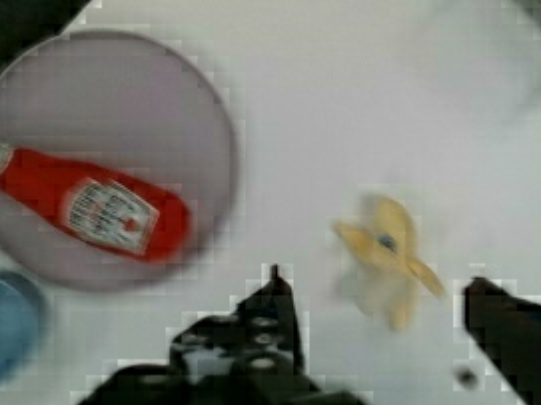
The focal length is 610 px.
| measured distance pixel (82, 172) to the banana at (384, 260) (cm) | 29 |
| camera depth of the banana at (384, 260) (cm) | 59 |
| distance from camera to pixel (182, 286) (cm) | 58 |
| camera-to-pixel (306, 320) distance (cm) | 58 |
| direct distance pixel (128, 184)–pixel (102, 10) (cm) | 17 |
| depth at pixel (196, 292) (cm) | 58 |
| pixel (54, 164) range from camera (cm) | 55 |
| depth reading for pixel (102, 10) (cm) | 58 |
